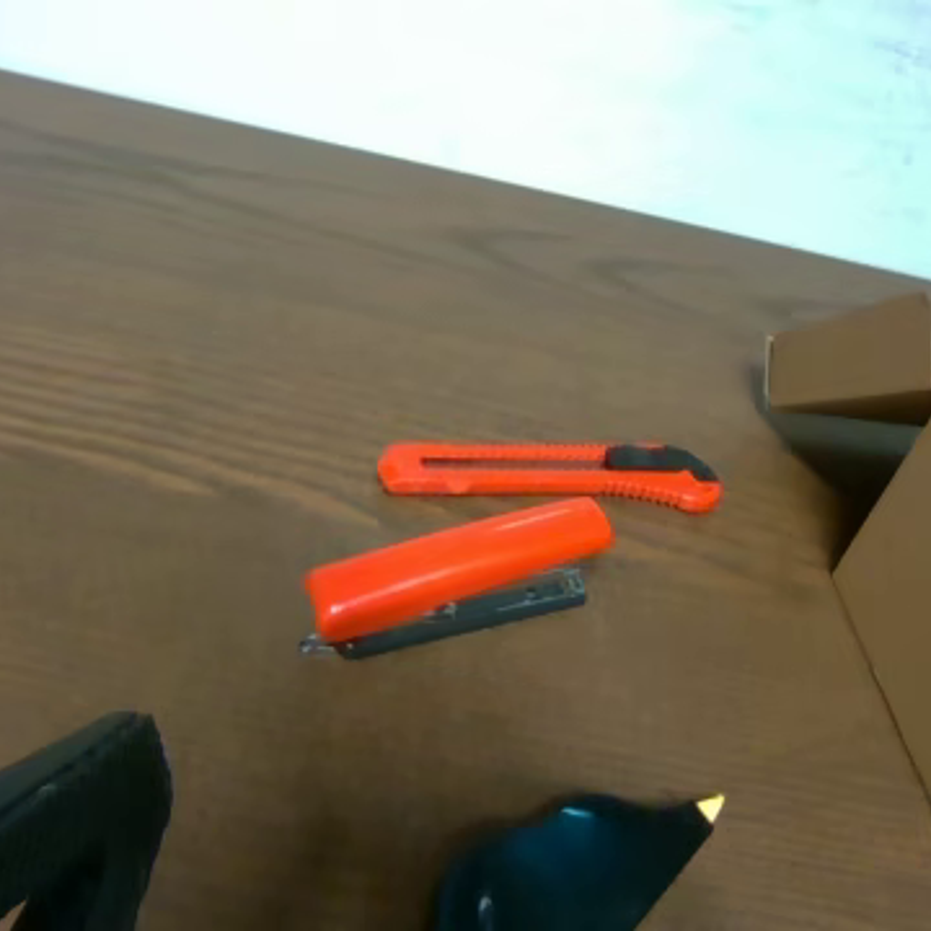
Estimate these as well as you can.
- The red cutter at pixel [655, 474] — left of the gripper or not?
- nope
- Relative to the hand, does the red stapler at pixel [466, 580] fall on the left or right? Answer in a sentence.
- Relative to the end effector, the red stapler at pixel [466, 580] falls on the left.
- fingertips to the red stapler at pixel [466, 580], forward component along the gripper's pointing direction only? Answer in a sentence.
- Moving straight along its axis, the tool tip reaches the level of the red stapler at pixel [466, 580] after 15.6 cm.
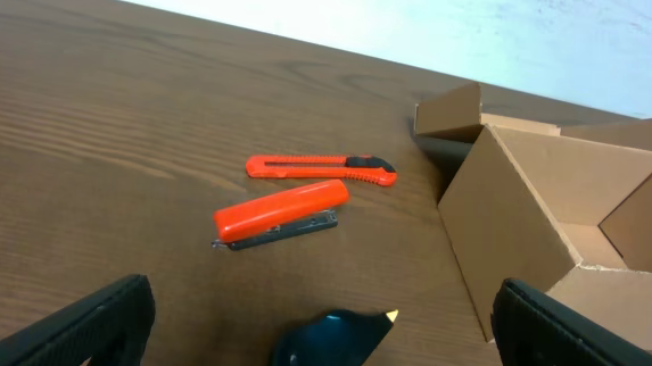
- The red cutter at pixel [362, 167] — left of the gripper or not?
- nope
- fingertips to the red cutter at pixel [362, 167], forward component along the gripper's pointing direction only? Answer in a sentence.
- Moving straight along its axis, the tool tip reaches the level of the red cutter at pixel [362, 167] after 25.4 cm.
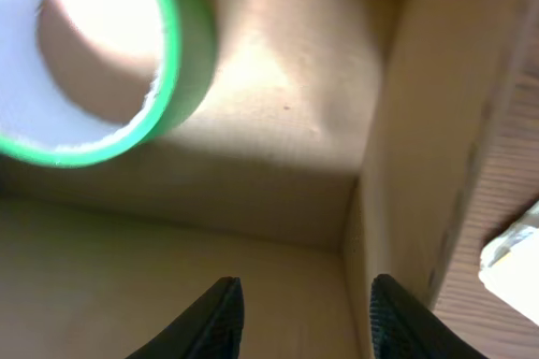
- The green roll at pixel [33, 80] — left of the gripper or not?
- yep
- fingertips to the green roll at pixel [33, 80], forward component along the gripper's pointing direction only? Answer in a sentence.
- Moving straight along its axis, the tool tip reaches the level of the green roll at pixel [33, 80] after 8.1 cm.
